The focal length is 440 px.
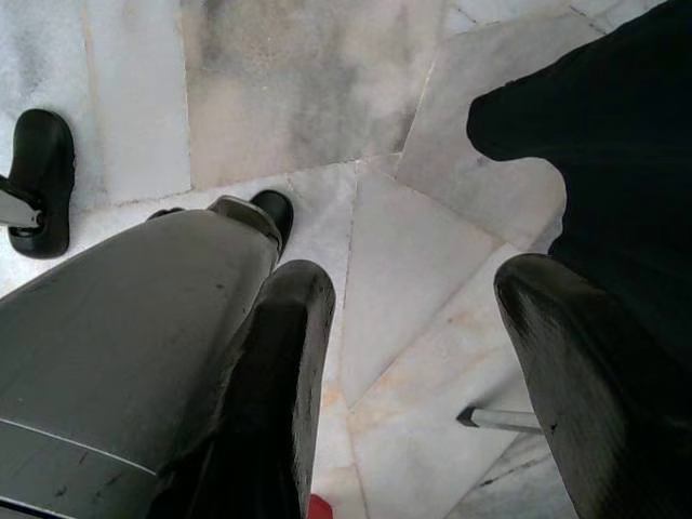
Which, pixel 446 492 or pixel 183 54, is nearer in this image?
pixel 183 54

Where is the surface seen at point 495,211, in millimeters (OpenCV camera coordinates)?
(217, -63, 637)

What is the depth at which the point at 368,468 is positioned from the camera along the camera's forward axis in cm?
72.3

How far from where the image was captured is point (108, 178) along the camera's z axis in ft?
1.916

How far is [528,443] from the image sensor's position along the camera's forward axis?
28.72 inches

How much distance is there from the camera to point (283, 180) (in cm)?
60.4

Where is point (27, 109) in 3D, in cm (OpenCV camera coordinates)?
(-40.2, -18.4, 55.8)

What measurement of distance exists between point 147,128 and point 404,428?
0.585 meters

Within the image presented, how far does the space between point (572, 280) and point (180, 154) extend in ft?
1.917

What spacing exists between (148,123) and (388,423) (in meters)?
0.563

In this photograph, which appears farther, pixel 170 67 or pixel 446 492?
pixel 446 492

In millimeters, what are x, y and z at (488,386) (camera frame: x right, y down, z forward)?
(226, 208, 699)

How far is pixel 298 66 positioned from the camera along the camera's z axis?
0.572 meters

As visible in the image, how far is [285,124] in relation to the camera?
58.8cm

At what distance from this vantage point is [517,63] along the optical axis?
1.940 ft

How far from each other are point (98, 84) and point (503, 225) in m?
0.576

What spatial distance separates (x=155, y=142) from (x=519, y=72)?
0.495 m

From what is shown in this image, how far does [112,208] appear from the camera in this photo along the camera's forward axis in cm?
59.4

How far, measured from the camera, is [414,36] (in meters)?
0.574

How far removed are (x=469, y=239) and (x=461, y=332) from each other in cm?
14.4
